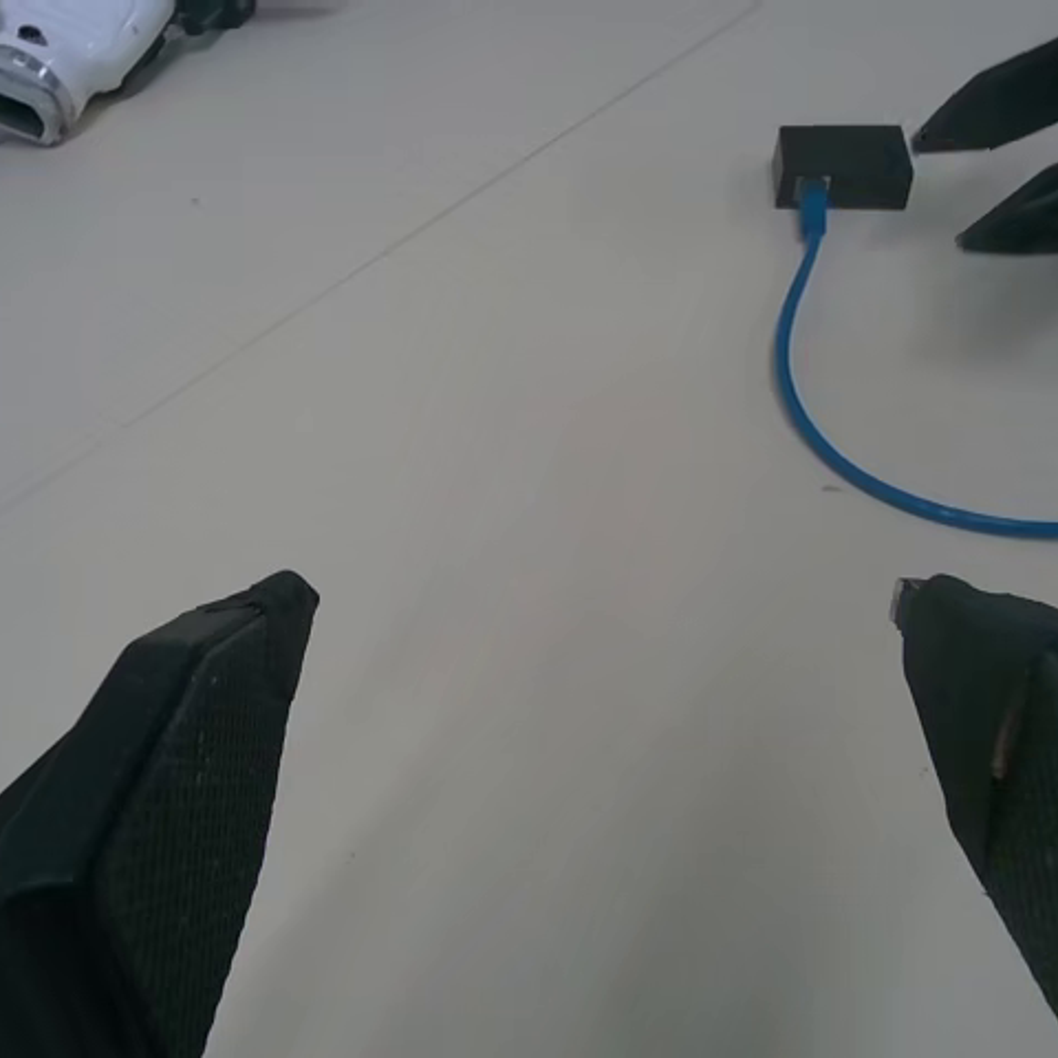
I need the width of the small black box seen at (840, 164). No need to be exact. 5cm
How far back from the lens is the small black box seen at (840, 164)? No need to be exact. 34cm
